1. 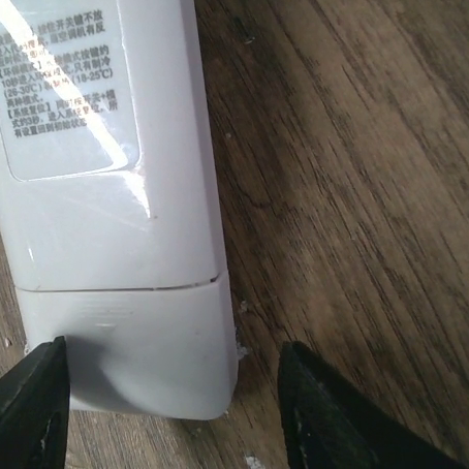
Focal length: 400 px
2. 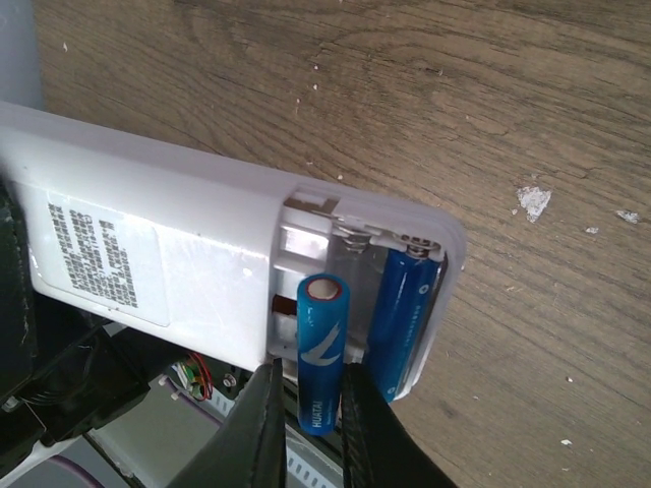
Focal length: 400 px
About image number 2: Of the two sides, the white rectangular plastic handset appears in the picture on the left.
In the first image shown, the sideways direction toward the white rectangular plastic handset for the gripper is left.
